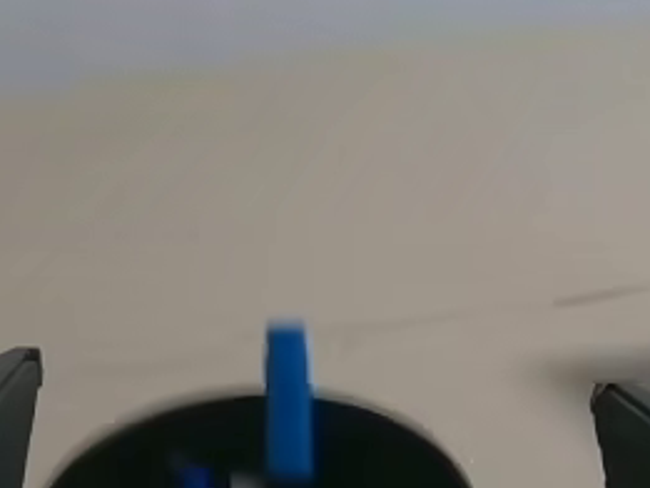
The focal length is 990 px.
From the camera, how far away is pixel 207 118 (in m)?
0.844

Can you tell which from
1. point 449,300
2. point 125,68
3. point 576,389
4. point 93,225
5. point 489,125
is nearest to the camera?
point 576,389

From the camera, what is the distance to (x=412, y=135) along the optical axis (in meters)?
0.768

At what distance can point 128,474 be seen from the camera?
0.204m

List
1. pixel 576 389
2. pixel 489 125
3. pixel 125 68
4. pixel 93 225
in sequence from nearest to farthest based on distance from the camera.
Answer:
pixel 576 389, pixel 93 225, pixel 489 125, pixel 125 68

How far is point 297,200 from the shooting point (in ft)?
2.178

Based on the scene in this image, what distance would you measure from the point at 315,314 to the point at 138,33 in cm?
53.5

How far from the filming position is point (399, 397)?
1.451 ft

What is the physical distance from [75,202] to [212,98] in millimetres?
249

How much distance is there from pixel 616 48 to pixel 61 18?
1.710 feet

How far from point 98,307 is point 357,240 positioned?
0.533 feet

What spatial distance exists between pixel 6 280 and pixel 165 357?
148mm

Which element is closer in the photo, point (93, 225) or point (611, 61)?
point (93, 225)

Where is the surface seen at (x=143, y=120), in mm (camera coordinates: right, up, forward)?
(-158, 105, 849)

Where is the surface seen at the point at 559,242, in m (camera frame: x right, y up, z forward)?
(0.133, 0.000, 0.581)

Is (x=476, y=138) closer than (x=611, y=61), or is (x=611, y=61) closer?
(x=476, y=138)

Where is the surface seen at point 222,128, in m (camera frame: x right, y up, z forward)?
(-0.085, 0.094, 0.813)

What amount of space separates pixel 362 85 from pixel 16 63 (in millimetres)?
334

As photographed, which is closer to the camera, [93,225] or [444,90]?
[93,225]

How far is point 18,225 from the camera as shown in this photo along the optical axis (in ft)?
2.134

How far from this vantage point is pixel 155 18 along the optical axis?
960 mm

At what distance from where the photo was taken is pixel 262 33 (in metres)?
0.990

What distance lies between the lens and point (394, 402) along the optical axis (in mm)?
438
